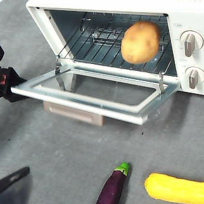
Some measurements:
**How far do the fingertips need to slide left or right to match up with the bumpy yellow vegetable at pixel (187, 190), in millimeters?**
right by 87 mm

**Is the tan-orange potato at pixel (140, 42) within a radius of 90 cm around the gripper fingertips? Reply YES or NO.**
YES

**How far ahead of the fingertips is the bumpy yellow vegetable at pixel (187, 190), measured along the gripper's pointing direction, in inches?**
9.4 in

